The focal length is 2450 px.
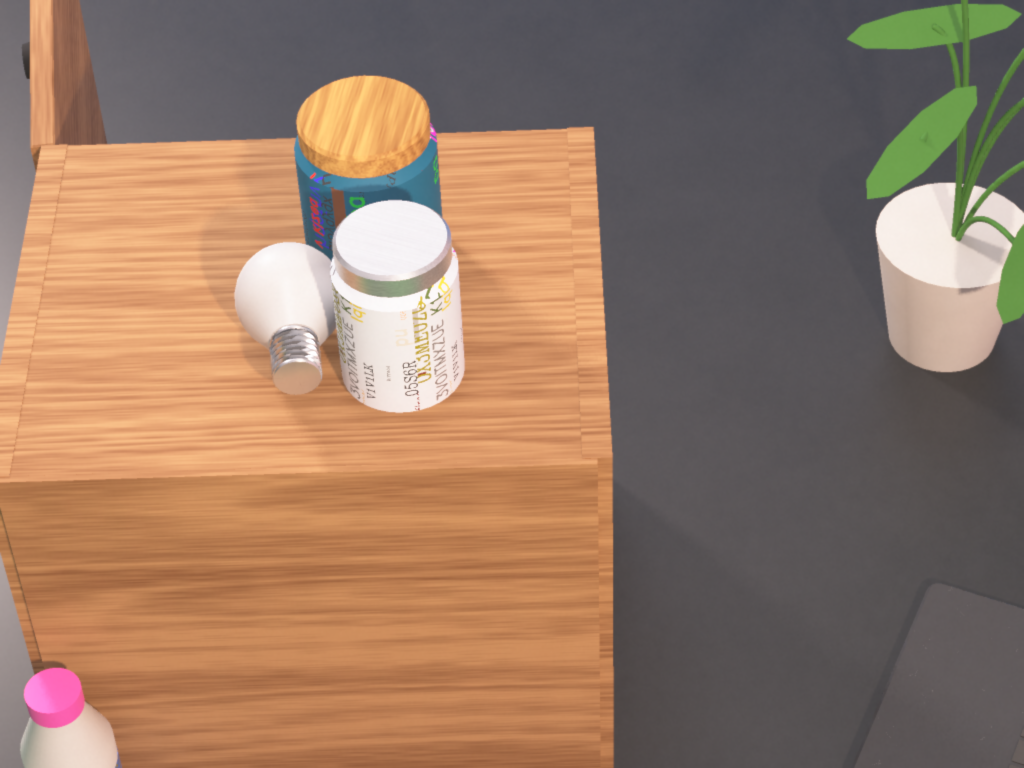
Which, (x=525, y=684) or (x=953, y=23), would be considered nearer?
(x=525, y=684)

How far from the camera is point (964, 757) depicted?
1419 mm

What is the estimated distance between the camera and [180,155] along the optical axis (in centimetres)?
139.2

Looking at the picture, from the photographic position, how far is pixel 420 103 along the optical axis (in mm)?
1268

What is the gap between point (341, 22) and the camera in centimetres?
194.6

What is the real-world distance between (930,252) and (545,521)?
46.5cm

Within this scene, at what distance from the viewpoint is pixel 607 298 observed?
5.627 ft

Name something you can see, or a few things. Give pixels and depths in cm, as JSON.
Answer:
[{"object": "jar", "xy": [397, 306], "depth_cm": 118.6}]

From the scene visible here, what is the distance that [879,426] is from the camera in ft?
5.319

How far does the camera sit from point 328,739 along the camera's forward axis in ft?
4.520

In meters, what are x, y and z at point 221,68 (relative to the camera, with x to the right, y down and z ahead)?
(-0.227, -0.246, 1.910)

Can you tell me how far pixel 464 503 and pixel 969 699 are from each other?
0.385 meters

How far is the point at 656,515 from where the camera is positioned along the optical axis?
157.3cm

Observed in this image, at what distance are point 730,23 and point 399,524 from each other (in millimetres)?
803

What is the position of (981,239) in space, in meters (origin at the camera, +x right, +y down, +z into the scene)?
(0.309, -0.095, 1.609)

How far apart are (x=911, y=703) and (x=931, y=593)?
86 mm

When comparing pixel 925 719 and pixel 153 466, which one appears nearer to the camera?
pixel 153 466

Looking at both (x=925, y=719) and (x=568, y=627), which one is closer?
(x=568, y=627)
